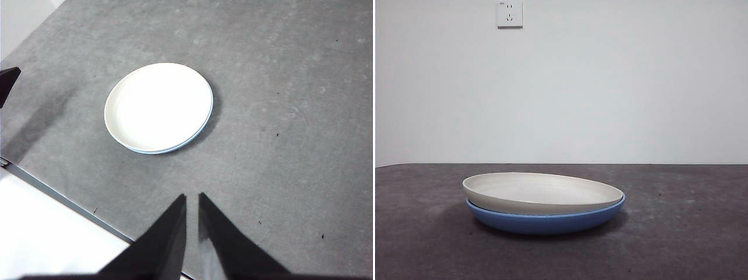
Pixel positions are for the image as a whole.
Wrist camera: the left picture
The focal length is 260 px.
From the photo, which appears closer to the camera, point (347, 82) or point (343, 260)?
point (343, 260)

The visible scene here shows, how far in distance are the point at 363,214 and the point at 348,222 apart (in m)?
0.024

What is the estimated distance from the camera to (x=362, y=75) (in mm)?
459

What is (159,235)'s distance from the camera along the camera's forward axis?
84mm

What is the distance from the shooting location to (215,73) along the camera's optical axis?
21.10 inches

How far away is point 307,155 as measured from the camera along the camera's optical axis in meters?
0.409

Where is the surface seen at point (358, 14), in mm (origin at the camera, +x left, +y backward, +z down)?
(-339, -531, -252)

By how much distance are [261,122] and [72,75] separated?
460 mm

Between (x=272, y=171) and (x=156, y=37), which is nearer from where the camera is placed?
(x=272, y=171)

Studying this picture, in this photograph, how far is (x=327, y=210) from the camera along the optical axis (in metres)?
0.364

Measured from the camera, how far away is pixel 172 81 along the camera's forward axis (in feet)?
1.727

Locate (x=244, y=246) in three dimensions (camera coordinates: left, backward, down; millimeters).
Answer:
(-15, -77, 31)

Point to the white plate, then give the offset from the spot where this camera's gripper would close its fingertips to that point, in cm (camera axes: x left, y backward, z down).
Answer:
(158,106), offset (6.5, -38.7, -9.3)

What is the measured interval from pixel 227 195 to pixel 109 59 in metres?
0.439

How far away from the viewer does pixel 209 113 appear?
46.1 centimetres

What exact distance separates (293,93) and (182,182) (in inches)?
9.94

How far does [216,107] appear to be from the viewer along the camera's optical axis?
0.493m

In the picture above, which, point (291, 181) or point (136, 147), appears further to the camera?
point (136, 147)
